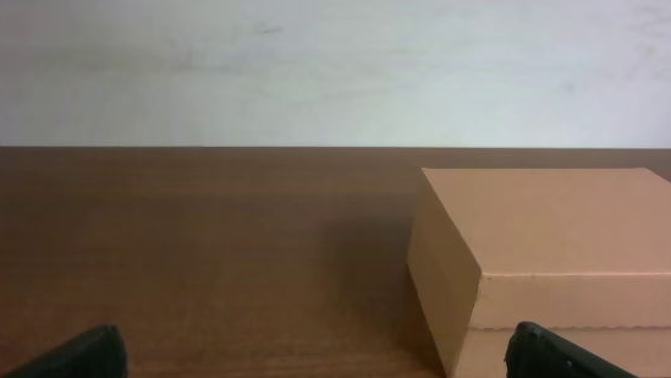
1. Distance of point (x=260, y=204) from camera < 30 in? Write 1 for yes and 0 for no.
1
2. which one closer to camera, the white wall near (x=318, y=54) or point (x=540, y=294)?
point (x=540, y=294)
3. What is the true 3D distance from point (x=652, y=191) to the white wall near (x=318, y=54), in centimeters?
~41.2 cm
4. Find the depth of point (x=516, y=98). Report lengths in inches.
~24.3 in
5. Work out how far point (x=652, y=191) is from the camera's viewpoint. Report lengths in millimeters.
~320 mm
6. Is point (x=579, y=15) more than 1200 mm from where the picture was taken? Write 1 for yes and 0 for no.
0
